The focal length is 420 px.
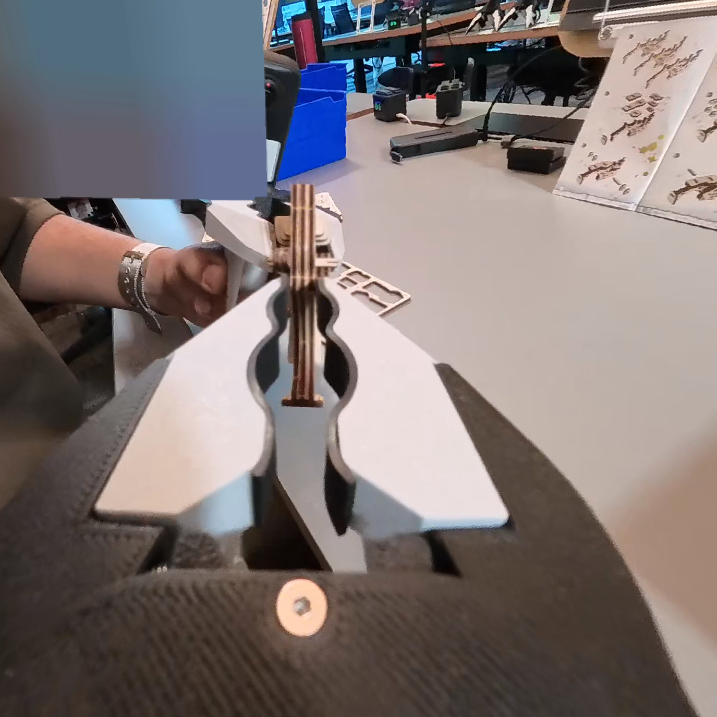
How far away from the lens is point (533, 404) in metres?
0.273

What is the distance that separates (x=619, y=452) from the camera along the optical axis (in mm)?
245

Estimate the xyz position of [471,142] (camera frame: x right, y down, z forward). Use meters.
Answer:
(0.173, -0.347, 0.656)

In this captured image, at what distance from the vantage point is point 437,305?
1.167 feet

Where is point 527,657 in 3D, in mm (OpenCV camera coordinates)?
(18, 32, 53)

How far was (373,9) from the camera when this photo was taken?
8.191 ft

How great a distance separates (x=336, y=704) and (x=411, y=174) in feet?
2.085

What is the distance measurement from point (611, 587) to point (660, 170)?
0.480 meters

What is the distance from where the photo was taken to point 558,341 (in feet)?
1.020

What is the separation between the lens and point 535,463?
7.9 cm

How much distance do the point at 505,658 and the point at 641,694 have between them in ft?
0.052

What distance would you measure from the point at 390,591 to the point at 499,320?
0.301 metres

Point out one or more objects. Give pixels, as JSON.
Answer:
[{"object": "cut-out wooden sheet", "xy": [370, 293]}]

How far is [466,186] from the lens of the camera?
1.762 ft

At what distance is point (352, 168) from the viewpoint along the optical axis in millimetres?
658
